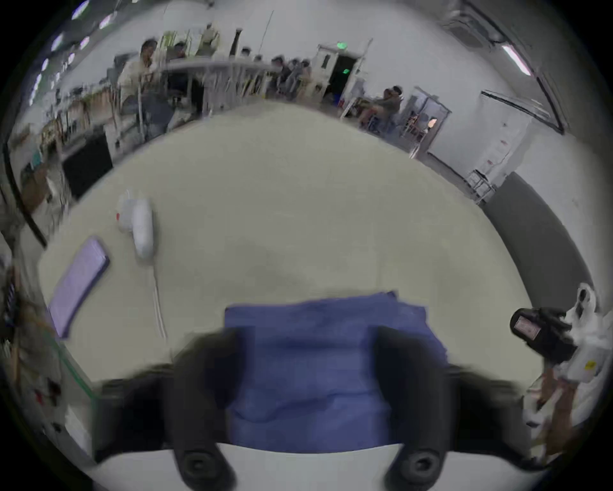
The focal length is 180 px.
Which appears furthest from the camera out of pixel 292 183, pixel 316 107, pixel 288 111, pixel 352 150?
pixel 316 107

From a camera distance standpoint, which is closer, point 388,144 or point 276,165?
point 276,165

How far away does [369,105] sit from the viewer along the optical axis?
3.119 m

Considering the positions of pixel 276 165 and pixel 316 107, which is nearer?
pixel 276 165

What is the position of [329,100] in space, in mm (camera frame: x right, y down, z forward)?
(824, -5195, 5136)

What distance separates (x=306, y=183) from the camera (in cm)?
41.2

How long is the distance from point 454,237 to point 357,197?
0.397m

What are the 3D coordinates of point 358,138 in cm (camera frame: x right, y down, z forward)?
(26.2, -55.2, 80.5)

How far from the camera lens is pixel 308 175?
43.1cm

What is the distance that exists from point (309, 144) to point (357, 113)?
14.126 ft

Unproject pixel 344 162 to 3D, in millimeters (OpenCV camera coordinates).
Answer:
(121, -267, 534)

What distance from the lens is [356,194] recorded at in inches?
17.27

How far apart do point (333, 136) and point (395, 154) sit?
1.288 ft

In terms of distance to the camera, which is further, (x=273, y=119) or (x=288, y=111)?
(x=288, y=111)

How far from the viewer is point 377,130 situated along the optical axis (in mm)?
3786

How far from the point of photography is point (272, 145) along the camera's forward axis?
48.8cm

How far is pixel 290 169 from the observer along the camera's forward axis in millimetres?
430

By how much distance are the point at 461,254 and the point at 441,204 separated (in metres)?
0.267

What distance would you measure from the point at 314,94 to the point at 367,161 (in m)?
6.452

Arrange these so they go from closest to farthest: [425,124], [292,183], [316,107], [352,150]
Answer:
[292,183] → [352,150] → [316,107] → [425,124]

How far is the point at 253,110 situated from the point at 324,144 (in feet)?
1.545

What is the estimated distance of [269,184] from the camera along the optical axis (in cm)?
38.3

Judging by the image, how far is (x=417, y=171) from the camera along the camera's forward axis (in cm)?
78.2
